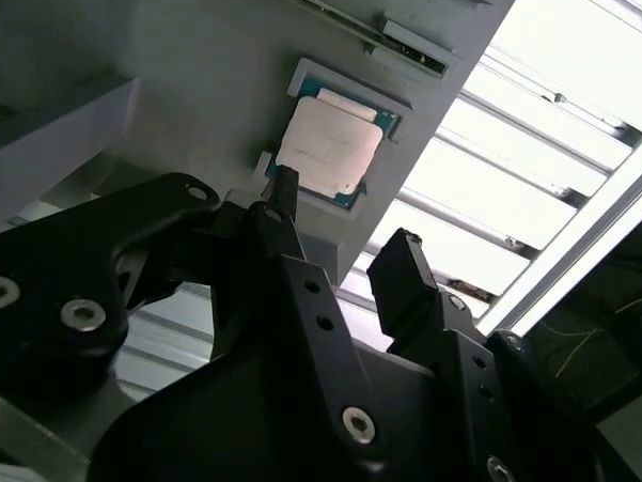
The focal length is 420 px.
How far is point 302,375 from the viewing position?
6.7 centimetres

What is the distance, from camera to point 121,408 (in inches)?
2.45

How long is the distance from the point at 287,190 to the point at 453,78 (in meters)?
0.114

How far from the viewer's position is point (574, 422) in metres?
0.090

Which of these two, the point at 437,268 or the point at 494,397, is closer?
the point at 494,397

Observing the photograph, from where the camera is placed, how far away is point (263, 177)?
0.704 ft

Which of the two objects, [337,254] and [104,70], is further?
[337,254]

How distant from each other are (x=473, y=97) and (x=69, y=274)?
199 mm

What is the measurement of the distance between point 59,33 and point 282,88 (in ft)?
0.347

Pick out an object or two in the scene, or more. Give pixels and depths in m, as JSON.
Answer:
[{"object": "cpu", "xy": [328, 145], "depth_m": 0.201}]

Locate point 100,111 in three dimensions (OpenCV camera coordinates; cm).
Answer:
(-9.4, -5.5, 17.7)

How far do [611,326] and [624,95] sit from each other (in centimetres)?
136.8

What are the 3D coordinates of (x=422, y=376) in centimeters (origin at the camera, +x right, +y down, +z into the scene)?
(2.1, 2.8, 8.9)

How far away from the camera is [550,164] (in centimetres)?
22.8

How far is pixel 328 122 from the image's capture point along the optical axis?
0.195m

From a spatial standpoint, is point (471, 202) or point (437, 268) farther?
point (437, 268)

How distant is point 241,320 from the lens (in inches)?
3.64

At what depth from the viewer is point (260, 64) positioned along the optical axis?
0.644 feet
